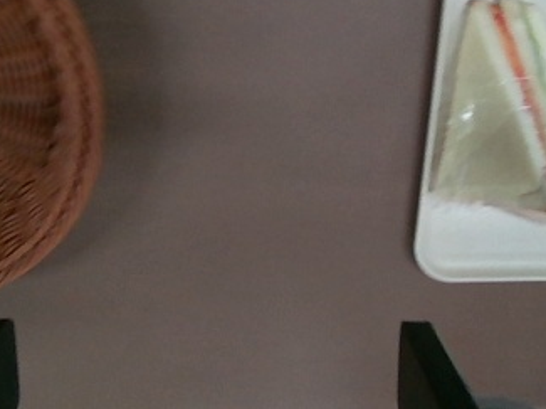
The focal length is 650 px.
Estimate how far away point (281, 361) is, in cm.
54.4
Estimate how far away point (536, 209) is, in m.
0.390
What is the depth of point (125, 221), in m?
0.491
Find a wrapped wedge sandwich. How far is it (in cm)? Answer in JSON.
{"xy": [513, 110], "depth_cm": 41.0}
